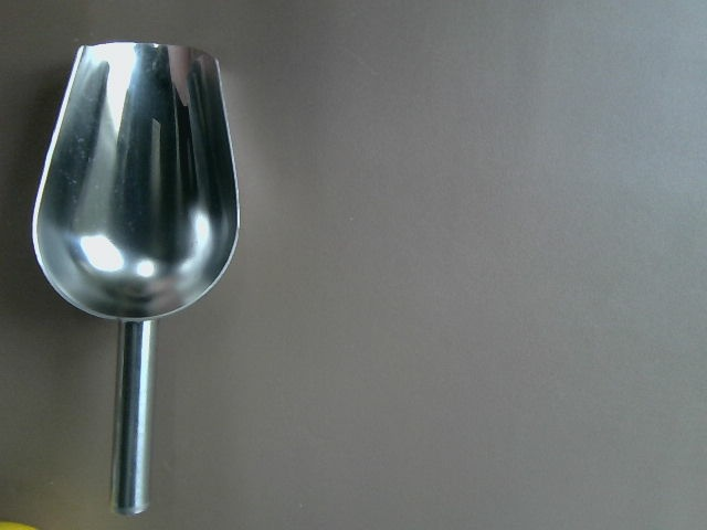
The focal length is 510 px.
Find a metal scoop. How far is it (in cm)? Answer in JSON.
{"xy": [136, 223], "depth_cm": 27.1}
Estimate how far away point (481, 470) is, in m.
0.322
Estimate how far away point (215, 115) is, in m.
0.265
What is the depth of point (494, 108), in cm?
29.9
